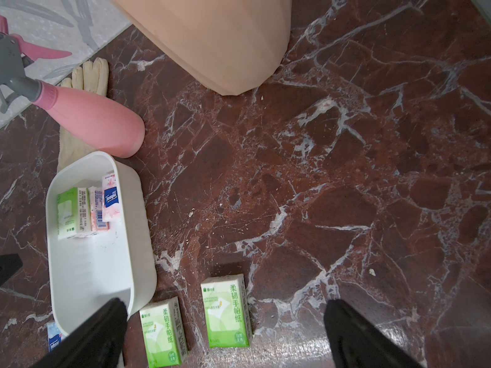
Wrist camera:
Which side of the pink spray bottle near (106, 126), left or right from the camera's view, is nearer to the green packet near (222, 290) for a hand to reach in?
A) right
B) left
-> A) right
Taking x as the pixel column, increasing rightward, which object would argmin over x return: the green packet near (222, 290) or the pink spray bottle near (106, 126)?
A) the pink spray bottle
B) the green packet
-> A) the pink spray bottle
